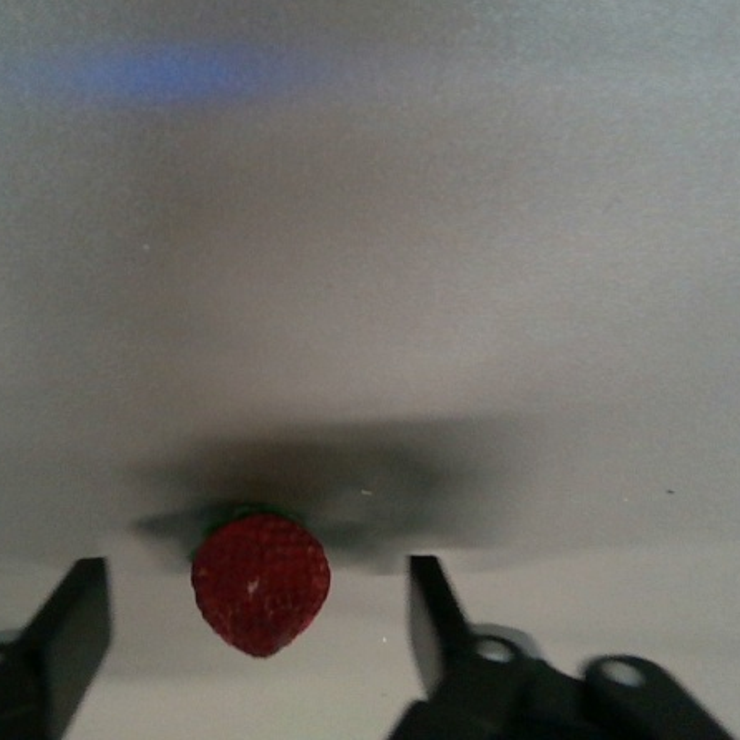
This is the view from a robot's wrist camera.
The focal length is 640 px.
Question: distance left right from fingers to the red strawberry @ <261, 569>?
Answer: Right: 0.2 centimetres.

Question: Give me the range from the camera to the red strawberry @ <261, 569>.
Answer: ~13.9 centimetres.

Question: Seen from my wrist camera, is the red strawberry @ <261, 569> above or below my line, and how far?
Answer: Up: 1.3 centimetres.

